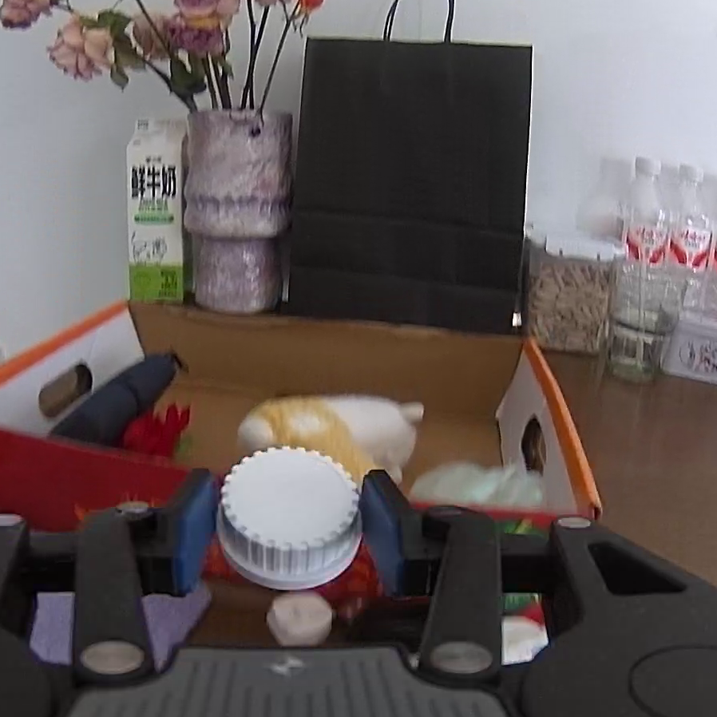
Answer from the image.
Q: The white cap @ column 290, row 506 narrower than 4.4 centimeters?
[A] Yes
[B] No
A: [A]
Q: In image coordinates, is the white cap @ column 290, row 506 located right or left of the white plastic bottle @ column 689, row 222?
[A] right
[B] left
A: [B]
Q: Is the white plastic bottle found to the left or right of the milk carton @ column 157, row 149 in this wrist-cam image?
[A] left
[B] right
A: [B]
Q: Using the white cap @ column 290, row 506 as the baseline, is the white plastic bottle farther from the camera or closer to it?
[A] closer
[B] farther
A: [B]
